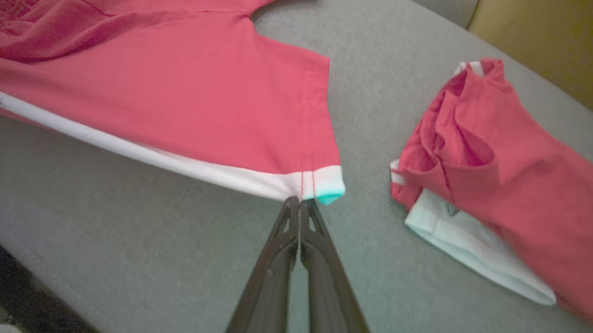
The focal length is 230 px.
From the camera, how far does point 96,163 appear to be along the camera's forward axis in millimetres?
172

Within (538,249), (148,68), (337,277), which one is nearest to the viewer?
(337,277)

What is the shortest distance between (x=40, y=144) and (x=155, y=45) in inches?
4.91

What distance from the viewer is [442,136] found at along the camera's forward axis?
159 millimetres

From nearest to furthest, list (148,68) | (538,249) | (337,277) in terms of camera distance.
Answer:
(337,277), (538,249), (148,68)

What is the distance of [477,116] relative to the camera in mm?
173

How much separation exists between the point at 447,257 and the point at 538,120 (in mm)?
209

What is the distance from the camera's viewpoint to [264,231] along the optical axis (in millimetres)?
168

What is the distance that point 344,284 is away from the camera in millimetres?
63

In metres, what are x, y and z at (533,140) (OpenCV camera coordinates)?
(0.190, -0.036, 0.176)

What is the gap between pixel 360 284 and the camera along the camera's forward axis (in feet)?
0.538

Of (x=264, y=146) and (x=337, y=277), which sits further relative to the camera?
(x=264, y=146)

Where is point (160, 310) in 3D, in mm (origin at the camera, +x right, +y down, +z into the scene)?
(-94, 87, 155)

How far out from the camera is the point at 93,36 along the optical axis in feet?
0.617

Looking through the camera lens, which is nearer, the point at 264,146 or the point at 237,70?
the point at 264,146

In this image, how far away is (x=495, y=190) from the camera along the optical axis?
0.140 m

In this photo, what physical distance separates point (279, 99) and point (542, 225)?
208 millimetres

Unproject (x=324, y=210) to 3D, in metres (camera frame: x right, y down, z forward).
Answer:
(0.021, 0.019, 0.173)

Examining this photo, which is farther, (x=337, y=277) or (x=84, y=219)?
(x=84, y=219)

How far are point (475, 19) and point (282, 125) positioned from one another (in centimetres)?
52.8

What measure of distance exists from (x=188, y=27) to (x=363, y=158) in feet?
0.638

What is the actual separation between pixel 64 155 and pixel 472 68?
14.19 inches

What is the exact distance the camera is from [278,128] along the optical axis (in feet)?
0.538
